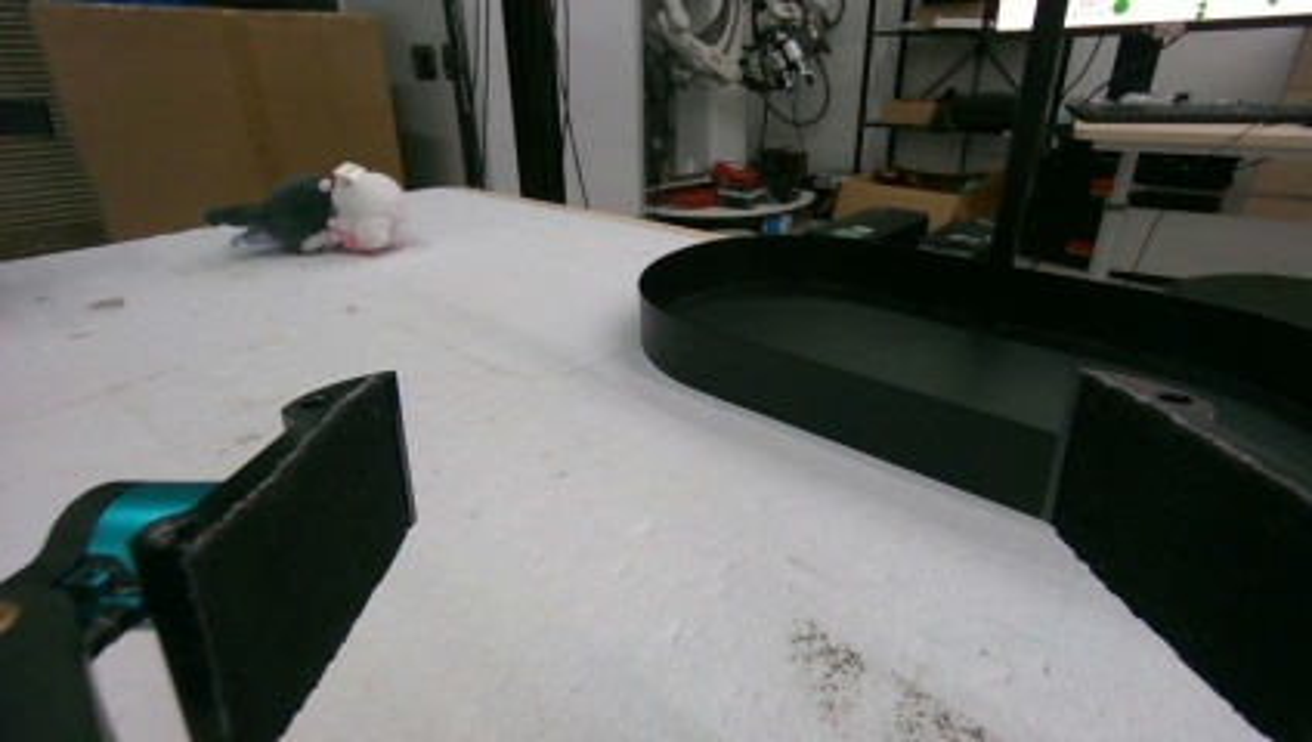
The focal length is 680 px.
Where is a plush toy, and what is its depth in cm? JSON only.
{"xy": [366, 193], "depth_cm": 48.5}
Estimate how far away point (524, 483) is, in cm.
22.8
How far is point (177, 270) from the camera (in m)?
0.472
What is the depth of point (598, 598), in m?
0.179
